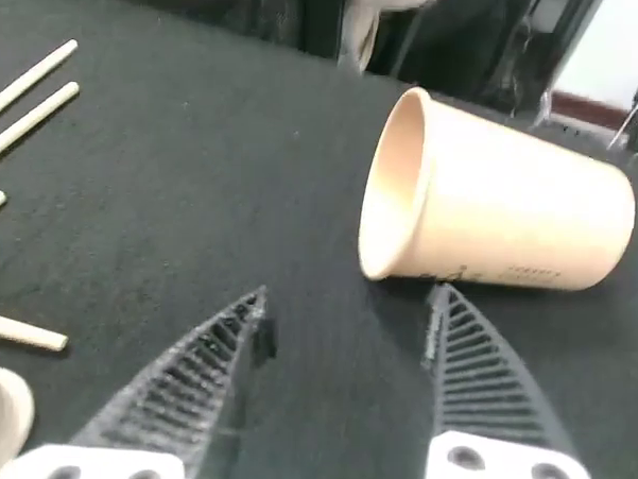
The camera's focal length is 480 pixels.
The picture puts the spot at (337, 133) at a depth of 0.287 metres.
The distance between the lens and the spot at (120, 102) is 0.282 metres.
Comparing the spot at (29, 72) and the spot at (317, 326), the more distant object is the spot at (29, 72).
